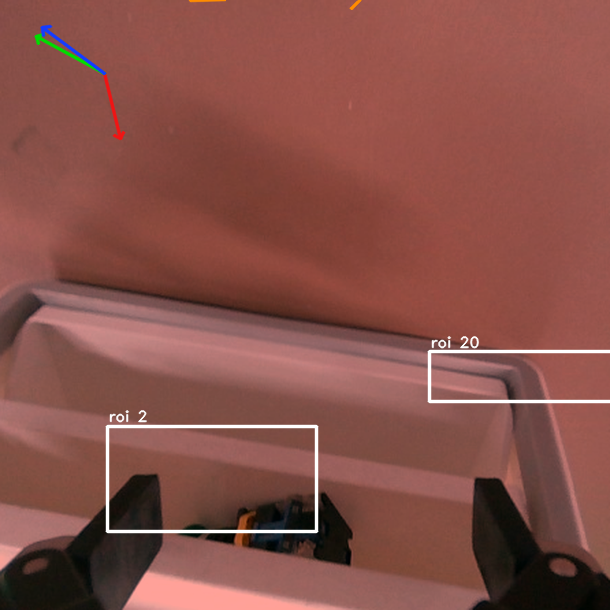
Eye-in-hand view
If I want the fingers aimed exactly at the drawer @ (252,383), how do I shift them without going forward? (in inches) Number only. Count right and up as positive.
[-1.7, +0.4]
